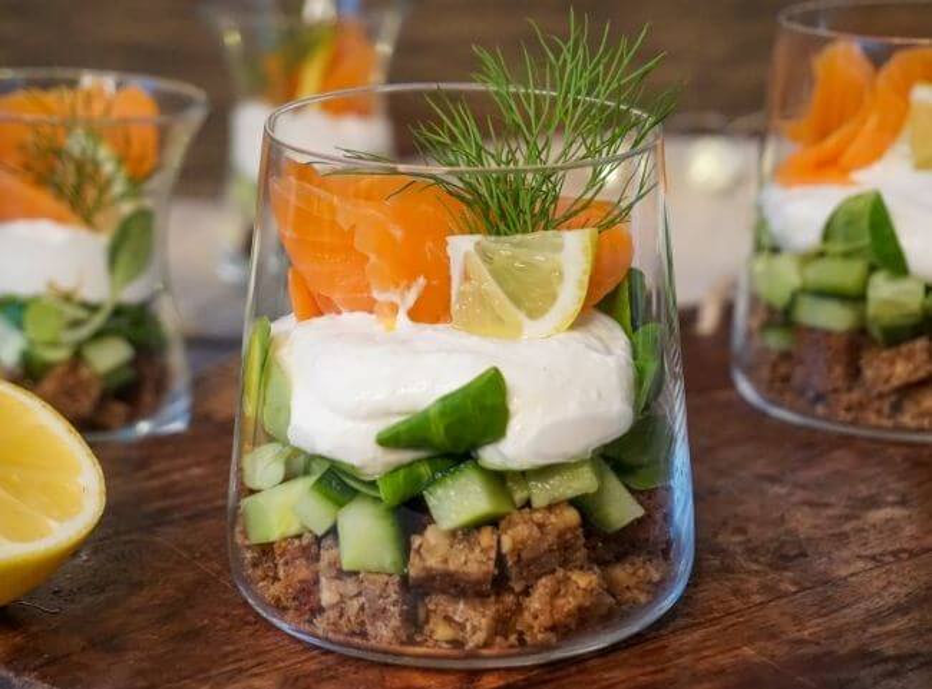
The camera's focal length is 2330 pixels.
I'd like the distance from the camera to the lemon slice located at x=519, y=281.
45.7 cm
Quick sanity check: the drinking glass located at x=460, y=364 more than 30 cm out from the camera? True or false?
true
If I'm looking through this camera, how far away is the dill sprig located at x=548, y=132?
49.4 cm
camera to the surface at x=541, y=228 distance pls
46.9 cm
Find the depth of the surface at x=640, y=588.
47.9 cm
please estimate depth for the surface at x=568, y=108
49.2 cm
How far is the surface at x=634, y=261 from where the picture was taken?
47.7 cm
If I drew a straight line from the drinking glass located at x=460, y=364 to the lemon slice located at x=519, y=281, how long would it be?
2.2 cm
